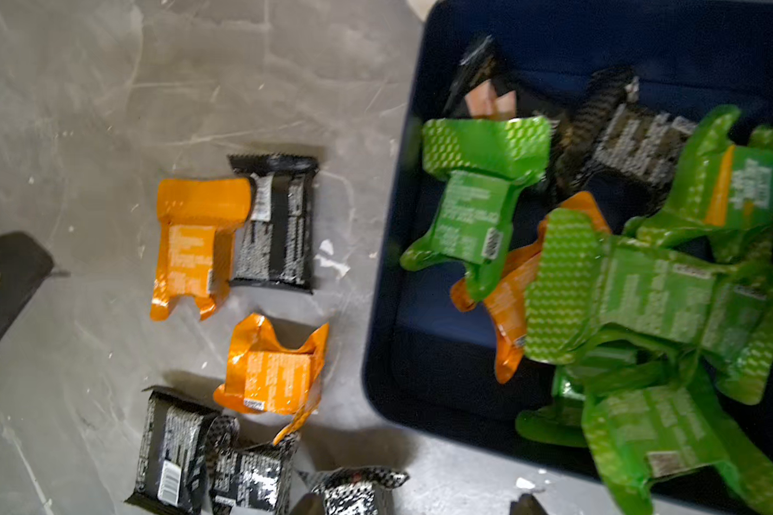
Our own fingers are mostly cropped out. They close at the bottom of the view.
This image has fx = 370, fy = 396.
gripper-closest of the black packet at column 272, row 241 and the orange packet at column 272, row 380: The orange packet
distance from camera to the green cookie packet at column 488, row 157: 19.0 cm
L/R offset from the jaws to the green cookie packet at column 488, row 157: Right by 4.0 cm
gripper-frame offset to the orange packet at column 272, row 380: Left by 8.3 cm / down by 4.7 cm / forward by 11.2 cm
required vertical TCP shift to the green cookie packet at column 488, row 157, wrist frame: Up by 6.7 cm
